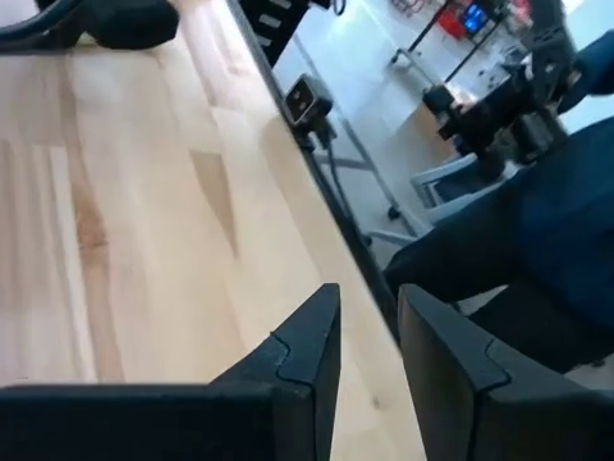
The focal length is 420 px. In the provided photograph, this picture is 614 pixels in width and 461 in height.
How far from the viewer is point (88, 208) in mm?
285

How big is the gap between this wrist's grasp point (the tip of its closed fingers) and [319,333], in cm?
3.6

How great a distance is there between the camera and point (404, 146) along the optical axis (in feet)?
8.462

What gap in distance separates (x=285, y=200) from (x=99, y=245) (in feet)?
0.568

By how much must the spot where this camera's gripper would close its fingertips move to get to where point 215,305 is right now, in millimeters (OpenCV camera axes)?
(-80, 31, 179)

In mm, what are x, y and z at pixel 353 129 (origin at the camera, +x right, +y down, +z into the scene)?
(270, -571, 2353)

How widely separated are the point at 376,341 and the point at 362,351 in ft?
0.070

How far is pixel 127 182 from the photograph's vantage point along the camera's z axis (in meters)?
0.314

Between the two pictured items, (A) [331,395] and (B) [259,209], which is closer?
(A) [331,395]

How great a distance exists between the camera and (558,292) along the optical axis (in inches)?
23.70

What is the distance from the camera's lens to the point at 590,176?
21.62 inches

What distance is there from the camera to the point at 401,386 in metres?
0.327

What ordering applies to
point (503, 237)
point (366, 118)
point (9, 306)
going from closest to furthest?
point (9, 306) → point (503, 237) → point (366, 118)

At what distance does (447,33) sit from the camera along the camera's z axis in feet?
14.375

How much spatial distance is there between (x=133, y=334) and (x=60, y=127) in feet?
0.560

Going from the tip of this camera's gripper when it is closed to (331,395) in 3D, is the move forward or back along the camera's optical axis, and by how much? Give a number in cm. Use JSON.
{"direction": "back", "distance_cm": 2.1}

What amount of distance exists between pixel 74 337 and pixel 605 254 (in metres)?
0.622

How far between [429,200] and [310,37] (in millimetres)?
1921

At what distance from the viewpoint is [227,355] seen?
10.60 inches

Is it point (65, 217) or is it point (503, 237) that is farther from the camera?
point (503, 237)

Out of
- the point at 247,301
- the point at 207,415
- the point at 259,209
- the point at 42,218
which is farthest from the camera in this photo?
the point at 259,209

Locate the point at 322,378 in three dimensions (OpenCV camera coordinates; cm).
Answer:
(0.3, 2.6, 7.2)

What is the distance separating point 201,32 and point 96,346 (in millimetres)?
416

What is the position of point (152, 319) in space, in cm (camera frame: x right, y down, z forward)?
(-9.3, 5.4, 25.9)

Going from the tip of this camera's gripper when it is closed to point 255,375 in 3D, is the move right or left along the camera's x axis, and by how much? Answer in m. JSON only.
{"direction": "left", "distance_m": 0.026}

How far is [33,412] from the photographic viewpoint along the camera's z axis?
0.120 feet

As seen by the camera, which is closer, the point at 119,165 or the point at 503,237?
the point at 119,165
